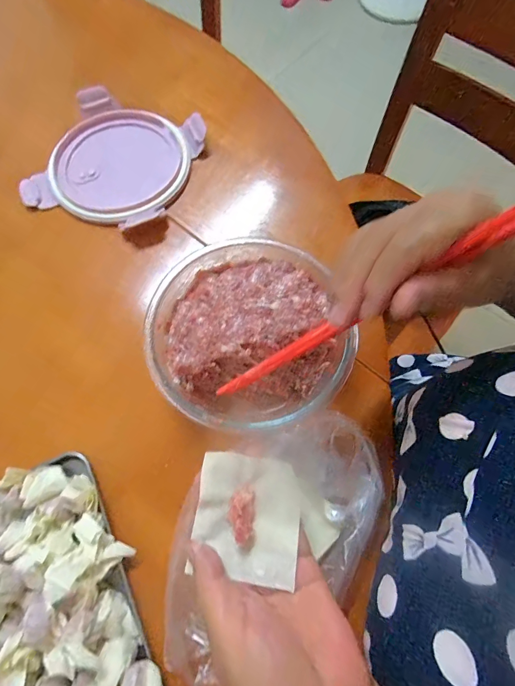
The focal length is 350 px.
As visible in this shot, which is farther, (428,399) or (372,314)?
(428,399)

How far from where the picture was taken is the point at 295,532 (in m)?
0.232

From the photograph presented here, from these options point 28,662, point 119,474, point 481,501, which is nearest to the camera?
point 481,501

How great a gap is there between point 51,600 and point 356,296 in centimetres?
29.3

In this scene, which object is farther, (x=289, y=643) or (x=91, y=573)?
(x=91, y=573)

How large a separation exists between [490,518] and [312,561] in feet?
0.362

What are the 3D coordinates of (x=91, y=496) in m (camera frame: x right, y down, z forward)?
(-0.136, 0.126, 0.287)

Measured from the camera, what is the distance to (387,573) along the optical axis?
23.6 centimetres

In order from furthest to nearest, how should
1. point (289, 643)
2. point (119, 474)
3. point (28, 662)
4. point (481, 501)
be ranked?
point (119, 474) → point (28, 662) → point (481, 501) → point (289, 643)

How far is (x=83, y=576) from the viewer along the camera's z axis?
0.849 feet

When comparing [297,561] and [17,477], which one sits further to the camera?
[17,477]

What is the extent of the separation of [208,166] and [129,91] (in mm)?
185

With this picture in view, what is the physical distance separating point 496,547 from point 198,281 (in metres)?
0.277

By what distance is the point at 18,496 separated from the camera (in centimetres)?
28.5

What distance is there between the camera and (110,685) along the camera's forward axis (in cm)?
24.3

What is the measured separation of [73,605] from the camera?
10.10 inches

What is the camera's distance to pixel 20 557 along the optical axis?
26.4 cm

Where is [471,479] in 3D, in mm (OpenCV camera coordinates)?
(134, 86, 219)

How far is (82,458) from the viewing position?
304 mm

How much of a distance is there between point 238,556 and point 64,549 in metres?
0.145

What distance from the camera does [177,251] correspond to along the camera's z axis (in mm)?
394

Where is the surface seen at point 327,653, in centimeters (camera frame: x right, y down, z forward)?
(3.8, 16.8, 18.8)

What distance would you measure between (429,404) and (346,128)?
0.610 metres
